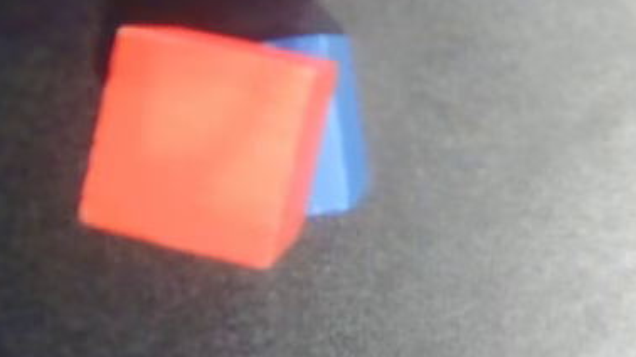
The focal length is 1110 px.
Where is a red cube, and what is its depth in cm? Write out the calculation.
Position in the image: (201, 142)
Endpoints: (183, 251), (229, 37)
Size in pixels = √((229 - 183)² + (251 - 37)²) = 219 px
Actual size ≈ 3.4 cm
Depth = focal length × actual size / size in pixels = 1110 × 3.4 / 219 = 17.2 cm
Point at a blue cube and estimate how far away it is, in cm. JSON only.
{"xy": [337, 128], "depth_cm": 20.0}
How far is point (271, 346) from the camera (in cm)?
22.2
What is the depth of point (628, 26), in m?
0.223
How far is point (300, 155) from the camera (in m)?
0.173
